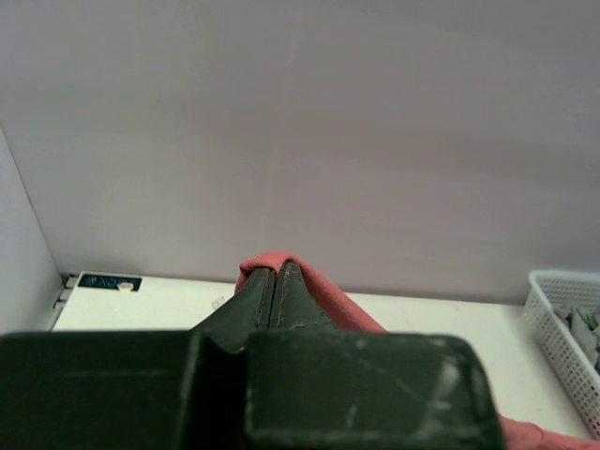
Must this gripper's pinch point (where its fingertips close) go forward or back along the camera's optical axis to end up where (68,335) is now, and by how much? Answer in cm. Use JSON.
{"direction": "back", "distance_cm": 11.4}

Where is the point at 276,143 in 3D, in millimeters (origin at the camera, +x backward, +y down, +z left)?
(-546, -126, 25)

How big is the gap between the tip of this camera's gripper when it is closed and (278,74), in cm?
39.6

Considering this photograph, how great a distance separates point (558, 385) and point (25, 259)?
0.972 metres

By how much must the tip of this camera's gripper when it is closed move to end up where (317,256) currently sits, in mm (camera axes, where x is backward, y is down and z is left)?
(-559, 37, -52)

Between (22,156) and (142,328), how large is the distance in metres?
0.329

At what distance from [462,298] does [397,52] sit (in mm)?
574

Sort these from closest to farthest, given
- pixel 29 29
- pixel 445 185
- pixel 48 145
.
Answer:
1. pixel 29 29
2. pixel 48 145
3. pixel 445 185

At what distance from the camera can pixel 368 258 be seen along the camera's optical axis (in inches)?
28.32

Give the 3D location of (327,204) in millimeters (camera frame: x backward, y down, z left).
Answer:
(-627, -40, -59)

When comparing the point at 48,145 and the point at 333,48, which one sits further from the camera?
the point at 48,145

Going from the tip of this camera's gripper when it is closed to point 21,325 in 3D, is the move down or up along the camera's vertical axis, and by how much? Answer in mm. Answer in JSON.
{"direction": "down", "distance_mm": 139}

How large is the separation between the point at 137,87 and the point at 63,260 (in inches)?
15.28

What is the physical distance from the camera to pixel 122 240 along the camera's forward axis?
658mm

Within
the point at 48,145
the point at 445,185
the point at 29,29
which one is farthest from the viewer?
the point at 445,185

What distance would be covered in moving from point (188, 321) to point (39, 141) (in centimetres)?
36.9

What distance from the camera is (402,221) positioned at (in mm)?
660

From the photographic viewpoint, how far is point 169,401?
1.32 inches

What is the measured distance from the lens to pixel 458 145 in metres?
0.563

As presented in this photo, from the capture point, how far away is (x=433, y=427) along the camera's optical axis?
0.097 feet

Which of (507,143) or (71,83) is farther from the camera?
(507,143)

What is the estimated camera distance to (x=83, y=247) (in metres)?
0.665

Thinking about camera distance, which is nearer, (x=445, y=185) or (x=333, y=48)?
(x=333, y=48)

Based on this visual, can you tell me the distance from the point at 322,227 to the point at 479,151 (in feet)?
0.924

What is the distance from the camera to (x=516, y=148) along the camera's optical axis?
1.879 ft

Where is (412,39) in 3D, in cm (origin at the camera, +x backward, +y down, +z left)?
(-46.0, -23.8, -15.0)

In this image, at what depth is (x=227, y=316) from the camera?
0.089m
